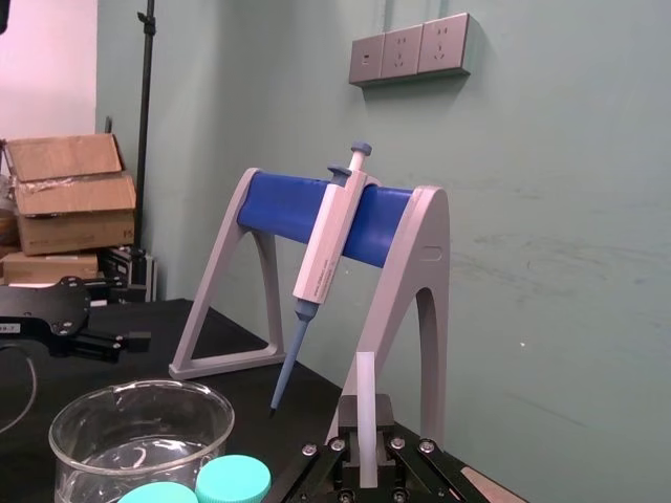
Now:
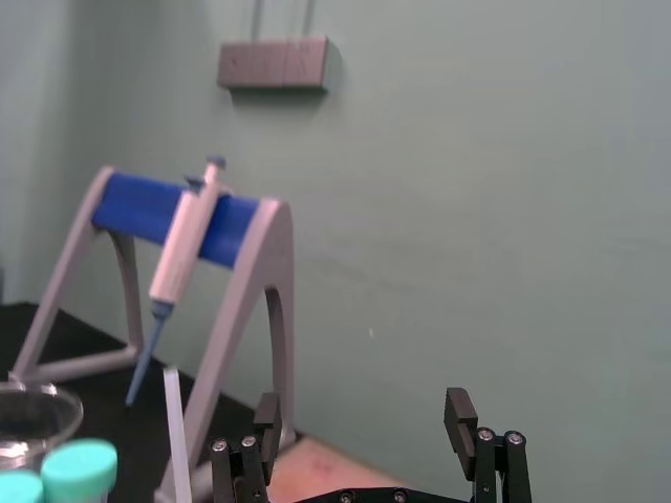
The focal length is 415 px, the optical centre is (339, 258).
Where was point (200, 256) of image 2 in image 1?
[344, 253]
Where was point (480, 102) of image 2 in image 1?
out of view
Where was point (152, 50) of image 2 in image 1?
[287, 59]
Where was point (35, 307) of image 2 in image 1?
[190, 304]
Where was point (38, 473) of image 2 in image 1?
[193, 488]
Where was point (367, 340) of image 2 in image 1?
[518, 351]
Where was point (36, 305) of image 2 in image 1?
[191, 302]
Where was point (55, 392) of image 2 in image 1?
[208, 393]
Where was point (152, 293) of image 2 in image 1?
[296, 293]
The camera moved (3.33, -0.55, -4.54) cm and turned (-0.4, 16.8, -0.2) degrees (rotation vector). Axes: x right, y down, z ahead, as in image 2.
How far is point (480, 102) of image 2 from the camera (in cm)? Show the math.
In image 1: out of view, so can't triangulate
Depth by eye: about 66.0 cm
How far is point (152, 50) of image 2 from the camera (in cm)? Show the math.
In image 1: (287, 59)
Lens distortion: small
Corrected for the turn = (287, 59) rotated by (0.4, -16.8, 0.2) degrees = (155, 38)
Shift in y = 38 - 50 = -12 px
Pixels from centre = 38 - 258 = -220 px
Depth = (focal length * move down - pixels from centre * move ahead) / shift = (415 * (-0.55) - (-220) * (-4.54)) / (-12) = (-228.25 - 998.8) / (-12) = -1227.05 / (-12) = 102.3 cm
